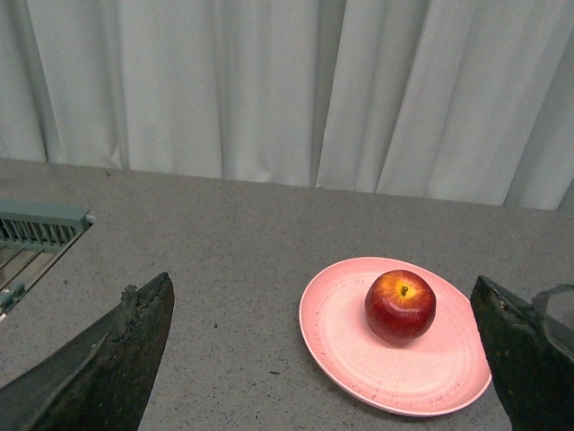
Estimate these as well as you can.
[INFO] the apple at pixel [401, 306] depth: 39 cm
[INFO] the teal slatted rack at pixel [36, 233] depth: 65 cm
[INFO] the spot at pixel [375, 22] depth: 57 cm
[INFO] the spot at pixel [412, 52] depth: 60 cm
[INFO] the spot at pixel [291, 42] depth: 60 cm
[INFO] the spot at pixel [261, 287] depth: 50 cm
